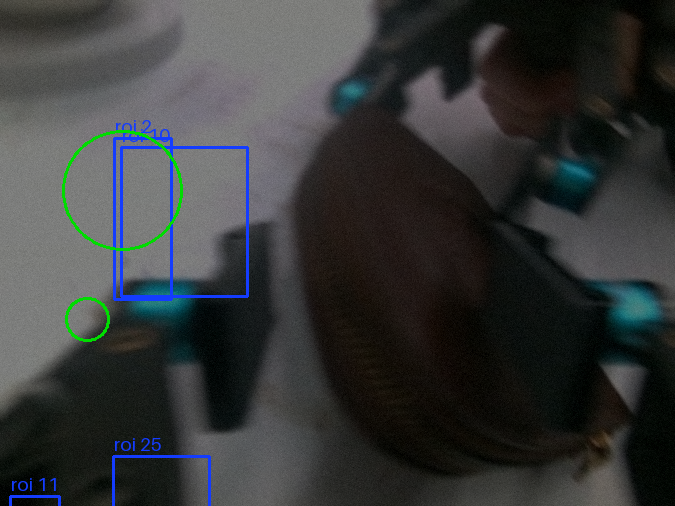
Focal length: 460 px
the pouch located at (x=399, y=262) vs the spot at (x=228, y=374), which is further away pouch located at (x=399, y=262)
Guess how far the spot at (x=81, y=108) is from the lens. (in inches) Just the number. 7.5
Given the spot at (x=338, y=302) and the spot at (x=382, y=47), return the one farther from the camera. spot at (x=382, y=47)
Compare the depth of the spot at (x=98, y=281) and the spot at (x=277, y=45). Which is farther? spot at (x=277, y=45)
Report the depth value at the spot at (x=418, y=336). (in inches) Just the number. 3.9
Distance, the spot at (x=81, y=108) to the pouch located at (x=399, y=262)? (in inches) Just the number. 6.4
